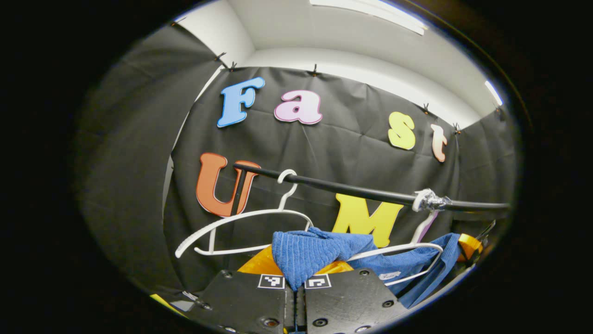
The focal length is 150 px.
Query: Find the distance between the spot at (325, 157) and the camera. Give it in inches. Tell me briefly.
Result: 21.8 inches.
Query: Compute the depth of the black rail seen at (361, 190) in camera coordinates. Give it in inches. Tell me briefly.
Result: Approximately 7.4 inches.
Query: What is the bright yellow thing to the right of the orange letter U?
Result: It is a yellow letter M.
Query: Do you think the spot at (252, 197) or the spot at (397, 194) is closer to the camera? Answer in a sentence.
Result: It's the spot at (397, 194).
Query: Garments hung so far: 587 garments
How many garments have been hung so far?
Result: 587 garments.
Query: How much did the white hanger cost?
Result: The photo can't show what the hanger cost, so I can't tell.
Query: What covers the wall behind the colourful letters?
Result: Black fabric or sheeting.
